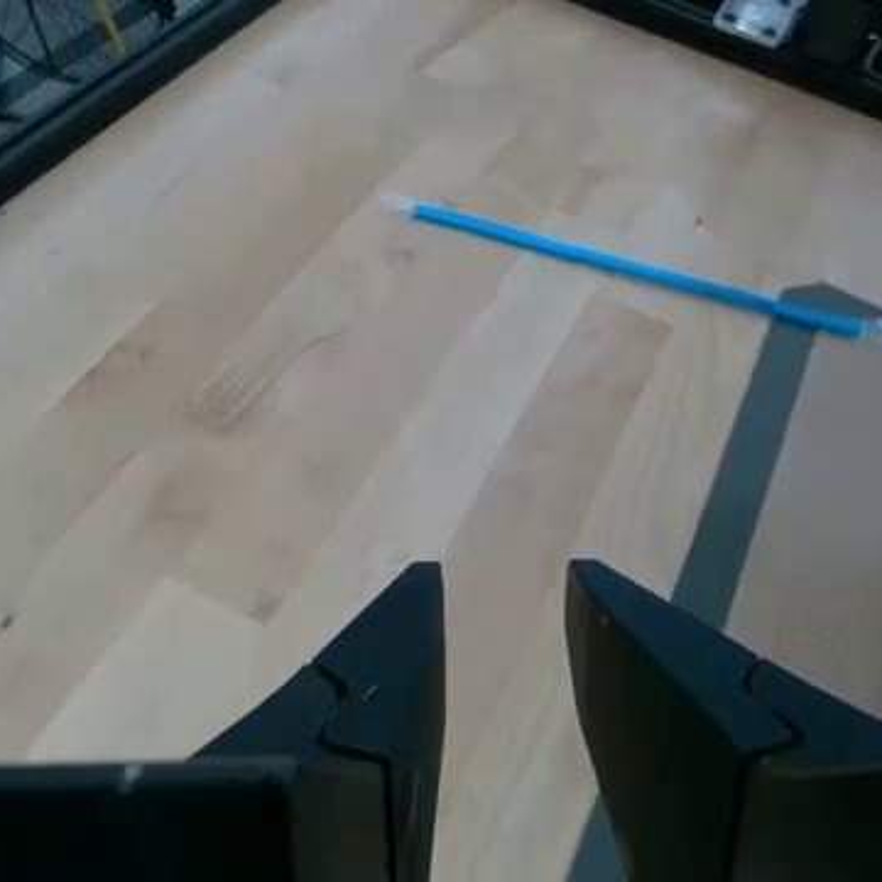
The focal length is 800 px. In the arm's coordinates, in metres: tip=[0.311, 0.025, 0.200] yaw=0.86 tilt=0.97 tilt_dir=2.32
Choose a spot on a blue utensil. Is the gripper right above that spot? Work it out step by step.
Blue utensil: pixel (616, 263)
Spot straight below the gripper: (364, 841)
Error right in the image ≈ 0.129 m
Error up in the image ≈ 0.297 m
Image right, in the arm's axes = (cos(yaw), sin(yaw)) = (cos(0.86), sin(0.86)) = (0.652, 0.758)
Image up, in the arm's axes = (-sin(yaw), cos(yaw)) = (-0.758, 0.652)
Move = error right × image right + error up × image up = 0.129 × (0.652, 0.758) + 0.297 × (-0.758, 0.652) = (-0.141, 0.291) m
Goal = tip + move = (0.311, 0.025) + (-0.141, 0.291) = (0.170, 0.316) m
Length of the move = √((-0.141)² + 0.291²) = 0.323 m
Lined up (within 0.02 m)? 0.323 ≥ 0.02, so no
